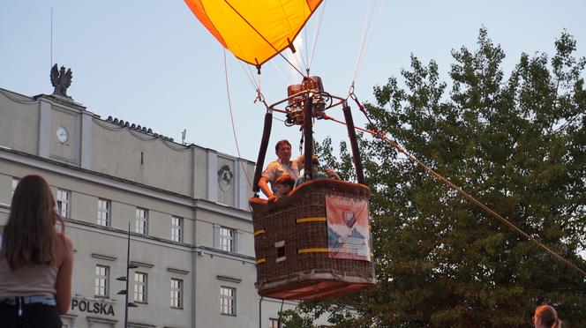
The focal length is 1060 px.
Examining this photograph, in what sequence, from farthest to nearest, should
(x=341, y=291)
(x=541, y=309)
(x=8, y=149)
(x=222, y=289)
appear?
(x=222, y=289)
(x=8, y=149)
(x=341, y=291)
(x=541, y=309)

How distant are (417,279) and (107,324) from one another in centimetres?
2622

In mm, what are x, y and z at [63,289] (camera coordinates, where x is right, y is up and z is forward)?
(-1248, -683, 5746)

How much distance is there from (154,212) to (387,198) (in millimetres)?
25408

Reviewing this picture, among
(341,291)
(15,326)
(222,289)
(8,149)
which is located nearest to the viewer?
(15,326)

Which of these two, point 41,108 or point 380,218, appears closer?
point 380,218

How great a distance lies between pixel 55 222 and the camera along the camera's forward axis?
5.75 metres

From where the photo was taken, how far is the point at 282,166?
13.3 meters

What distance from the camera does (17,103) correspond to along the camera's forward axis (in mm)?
46031

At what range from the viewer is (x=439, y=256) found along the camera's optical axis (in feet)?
84.7

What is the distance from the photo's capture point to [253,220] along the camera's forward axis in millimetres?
13508

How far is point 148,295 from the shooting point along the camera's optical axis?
5103 cm

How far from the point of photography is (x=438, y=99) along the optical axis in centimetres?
3102

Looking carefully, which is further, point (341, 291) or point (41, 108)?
point (41, 108)

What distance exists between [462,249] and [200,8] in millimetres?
11840

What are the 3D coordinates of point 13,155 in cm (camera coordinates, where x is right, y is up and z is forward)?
(-1191, 36, 4516)

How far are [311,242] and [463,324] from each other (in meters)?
13.5

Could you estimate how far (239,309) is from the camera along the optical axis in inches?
2211

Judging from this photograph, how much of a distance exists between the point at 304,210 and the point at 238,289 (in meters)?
44.5

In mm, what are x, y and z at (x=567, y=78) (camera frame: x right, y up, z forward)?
(7927, 2489, 30625)

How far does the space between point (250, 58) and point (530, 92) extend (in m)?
15.9

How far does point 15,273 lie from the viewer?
18.7 ft

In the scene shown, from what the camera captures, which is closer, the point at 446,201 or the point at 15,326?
the point at 15,326
